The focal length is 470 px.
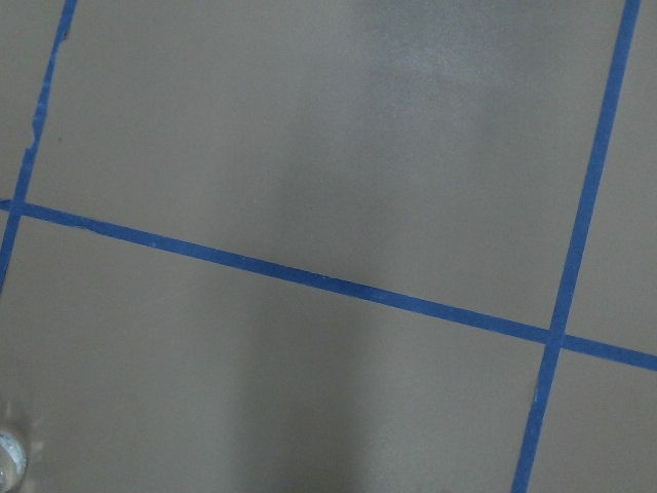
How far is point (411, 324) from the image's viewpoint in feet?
1.083

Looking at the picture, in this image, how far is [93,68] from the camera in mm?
357

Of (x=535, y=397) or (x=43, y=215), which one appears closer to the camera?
(x=535, y=397)

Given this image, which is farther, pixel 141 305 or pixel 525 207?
pixel 141 305

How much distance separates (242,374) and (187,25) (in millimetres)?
259

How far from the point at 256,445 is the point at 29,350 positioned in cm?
18.4

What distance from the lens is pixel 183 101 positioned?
1.148 ft

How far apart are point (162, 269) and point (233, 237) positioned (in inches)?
2.26

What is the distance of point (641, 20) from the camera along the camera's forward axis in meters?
0.324

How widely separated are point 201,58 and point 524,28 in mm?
231

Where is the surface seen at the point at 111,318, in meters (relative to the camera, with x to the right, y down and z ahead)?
(-0.160, 0.054, 0.349)

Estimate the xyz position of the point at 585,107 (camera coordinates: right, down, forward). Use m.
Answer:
(0.176, -0.094, 0.325)

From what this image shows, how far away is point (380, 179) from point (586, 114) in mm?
147

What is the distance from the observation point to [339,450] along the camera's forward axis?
0.331 m

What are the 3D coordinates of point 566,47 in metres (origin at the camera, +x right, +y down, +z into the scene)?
(0.164, -0.136, 0.328)

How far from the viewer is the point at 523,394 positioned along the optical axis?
1.056ft

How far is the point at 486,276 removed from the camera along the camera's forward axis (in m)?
0.327

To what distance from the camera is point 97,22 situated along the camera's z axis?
0.358 meters

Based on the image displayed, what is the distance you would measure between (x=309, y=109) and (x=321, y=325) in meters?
0.155

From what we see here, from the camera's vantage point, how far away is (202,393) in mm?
341

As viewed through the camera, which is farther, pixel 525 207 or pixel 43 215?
pixel 43 215
